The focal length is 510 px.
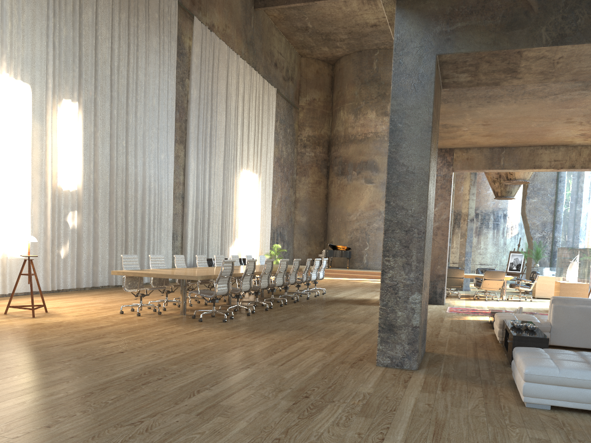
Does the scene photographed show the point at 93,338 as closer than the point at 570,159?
Yes

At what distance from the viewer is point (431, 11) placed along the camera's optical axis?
5.51 m

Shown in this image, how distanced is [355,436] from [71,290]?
423 inches

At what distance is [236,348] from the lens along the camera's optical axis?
240 inches

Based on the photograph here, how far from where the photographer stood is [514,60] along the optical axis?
18.1ft

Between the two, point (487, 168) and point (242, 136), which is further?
point (242, 136)

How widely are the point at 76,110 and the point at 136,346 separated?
26.9 feet

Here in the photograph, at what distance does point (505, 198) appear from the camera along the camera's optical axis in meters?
21.2

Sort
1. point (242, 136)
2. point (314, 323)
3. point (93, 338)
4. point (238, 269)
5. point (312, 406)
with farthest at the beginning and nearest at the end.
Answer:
point (242, 136) → point (238, 269) → point (314, 323) → point (93, 338) → point (312, 406)

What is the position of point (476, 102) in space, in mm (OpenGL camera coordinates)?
(3082, 1999, -9032)

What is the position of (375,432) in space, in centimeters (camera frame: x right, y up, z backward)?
(55, -144, -335)

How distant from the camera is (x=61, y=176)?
11.8 m

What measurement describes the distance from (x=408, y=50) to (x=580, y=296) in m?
8.86

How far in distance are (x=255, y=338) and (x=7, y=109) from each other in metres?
7.36

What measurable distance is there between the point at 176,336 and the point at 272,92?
19180 mm

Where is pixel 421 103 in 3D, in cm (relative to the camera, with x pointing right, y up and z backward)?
(129, 121, -547)

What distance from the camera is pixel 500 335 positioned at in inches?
283

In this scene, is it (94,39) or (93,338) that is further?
(94,39)

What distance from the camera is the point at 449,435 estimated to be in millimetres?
3337

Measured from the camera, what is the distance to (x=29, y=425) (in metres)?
3.22

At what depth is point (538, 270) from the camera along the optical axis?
47.4 metres

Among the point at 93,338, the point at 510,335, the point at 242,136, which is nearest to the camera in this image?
the point at 510,335

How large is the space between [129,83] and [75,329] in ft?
29.8
